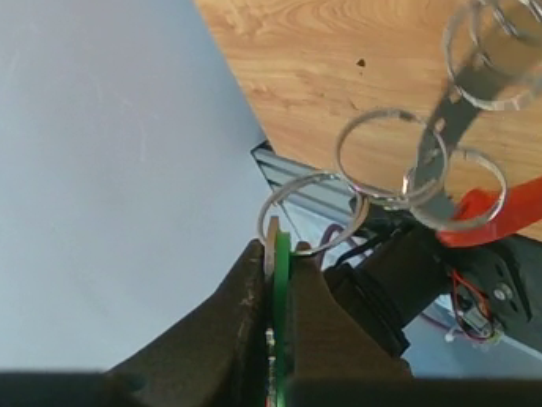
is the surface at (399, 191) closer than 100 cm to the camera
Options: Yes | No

Yes

